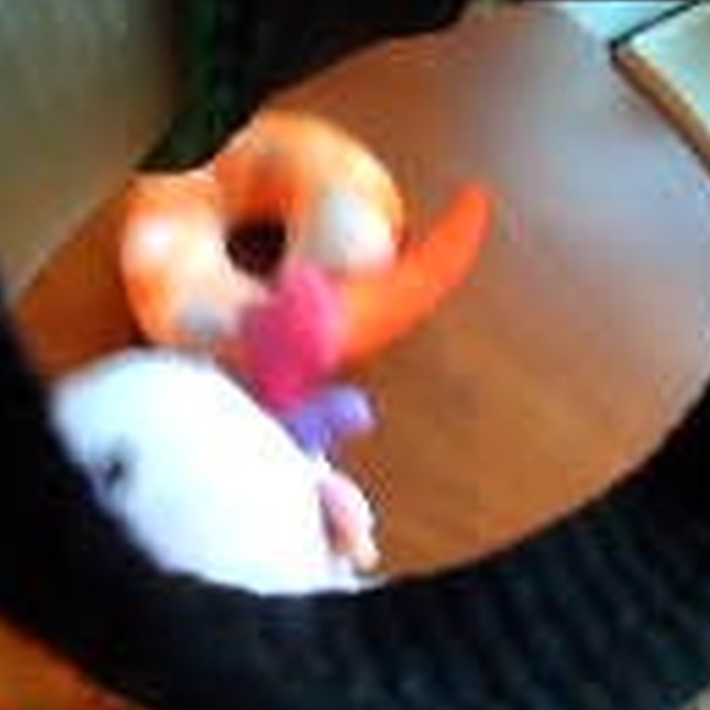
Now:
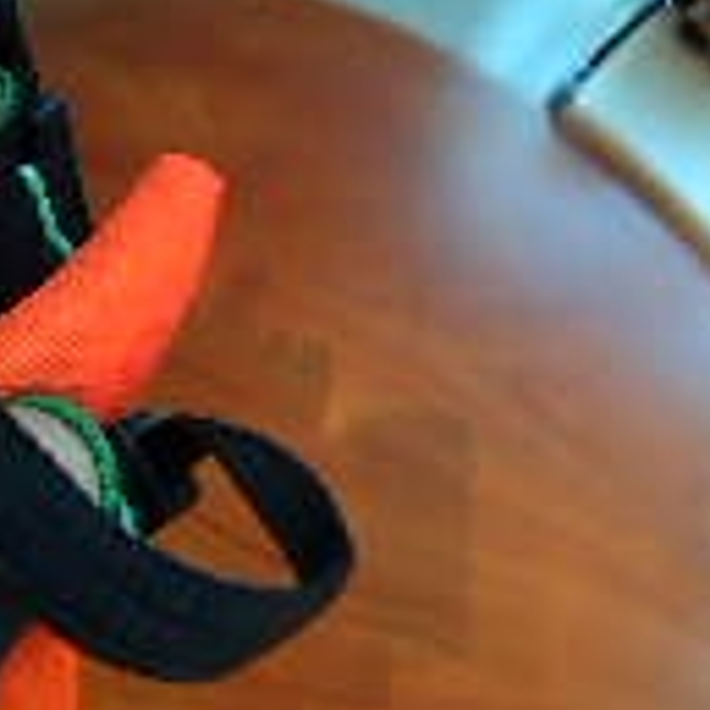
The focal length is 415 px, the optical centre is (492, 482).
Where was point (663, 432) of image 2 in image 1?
[665, 322]
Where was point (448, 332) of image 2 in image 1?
[481, 178]
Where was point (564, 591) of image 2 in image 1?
[541, 428]
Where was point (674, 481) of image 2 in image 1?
[668, 370]
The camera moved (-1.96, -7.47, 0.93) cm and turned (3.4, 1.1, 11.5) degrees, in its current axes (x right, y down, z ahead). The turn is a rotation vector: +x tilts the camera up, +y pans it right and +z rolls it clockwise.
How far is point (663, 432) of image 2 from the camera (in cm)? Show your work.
Same point in image 1: (665, 322)
Lens distortion: too large to triangulate
Depth ≈ 23.7 cm
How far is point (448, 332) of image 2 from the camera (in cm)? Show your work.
Same point in image 1: (481, 178)
Lens distortion: too large to triangulate
Depth ≈ 18.8 cm
